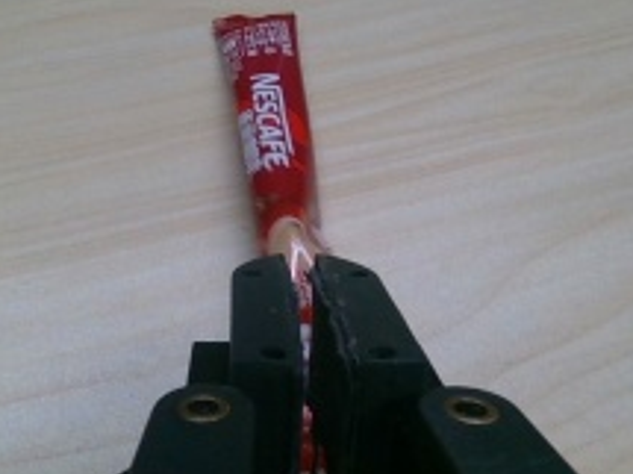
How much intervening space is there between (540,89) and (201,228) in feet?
0.393

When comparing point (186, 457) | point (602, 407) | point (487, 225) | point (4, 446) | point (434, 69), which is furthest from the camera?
point (434, 69)

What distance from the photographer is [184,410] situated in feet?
0.229

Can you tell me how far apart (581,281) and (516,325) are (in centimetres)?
2.4

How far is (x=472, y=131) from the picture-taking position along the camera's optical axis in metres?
0.200

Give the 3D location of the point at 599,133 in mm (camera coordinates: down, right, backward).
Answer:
(-31, 84, -206)

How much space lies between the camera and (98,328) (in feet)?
0.479

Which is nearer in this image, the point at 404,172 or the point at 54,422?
the point at 54,422

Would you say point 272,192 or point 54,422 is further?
point 272,192

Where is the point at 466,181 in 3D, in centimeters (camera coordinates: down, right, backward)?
(-1.6, 4.2, -18.8)

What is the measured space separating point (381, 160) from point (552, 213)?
1.92 inches

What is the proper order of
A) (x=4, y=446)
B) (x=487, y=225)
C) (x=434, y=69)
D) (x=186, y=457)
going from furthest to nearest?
(x=434, y=69) > (x=487, y=225) > (x=4, y=446) > (x=186, y=457)

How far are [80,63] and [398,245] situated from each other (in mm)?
116

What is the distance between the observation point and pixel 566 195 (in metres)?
0.189

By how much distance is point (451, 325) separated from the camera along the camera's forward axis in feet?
0.521

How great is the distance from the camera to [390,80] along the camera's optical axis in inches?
8.27

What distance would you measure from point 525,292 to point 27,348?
4.83 inches

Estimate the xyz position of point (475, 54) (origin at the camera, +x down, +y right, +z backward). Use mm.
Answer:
(-60, 52, -223)

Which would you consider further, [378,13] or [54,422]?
[378,13]

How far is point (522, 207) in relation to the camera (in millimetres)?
184

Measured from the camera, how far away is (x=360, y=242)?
170 millimetres

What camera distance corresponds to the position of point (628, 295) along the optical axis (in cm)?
17.1
